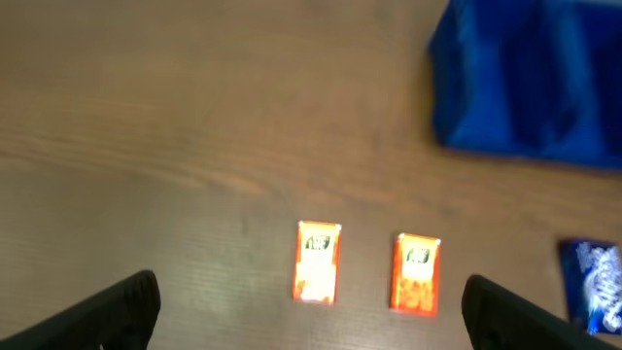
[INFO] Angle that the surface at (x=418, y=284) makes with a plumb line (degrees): 86
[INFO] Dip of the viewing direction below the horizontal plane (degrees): 69
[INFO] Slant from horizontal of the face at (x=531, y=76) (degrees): 88
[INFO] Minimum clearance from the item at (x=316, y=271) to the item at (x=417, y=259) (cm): 4.6
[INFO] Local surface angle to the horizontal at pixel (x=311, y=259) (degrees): 8
